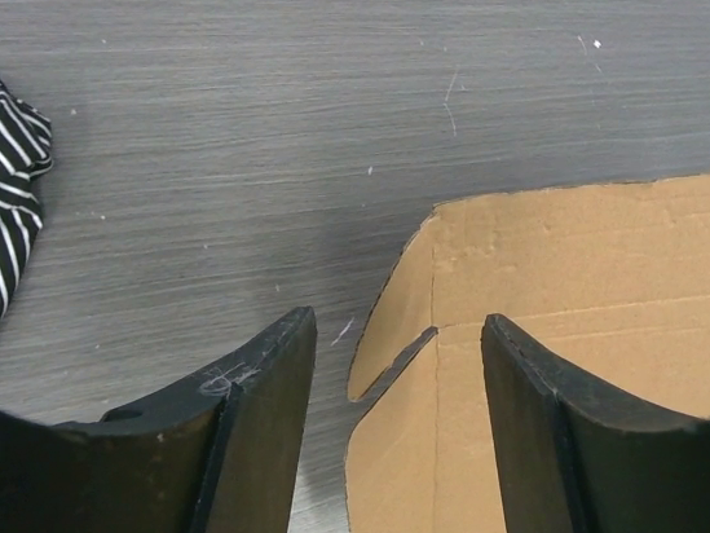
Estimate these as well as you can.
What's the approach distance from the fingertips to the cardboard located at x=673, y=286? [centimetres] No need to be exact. Approximately 4 centimetres.
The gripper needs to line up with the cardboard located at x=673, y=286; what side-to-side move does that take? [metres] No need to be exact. About 0.11 metres right, I think.
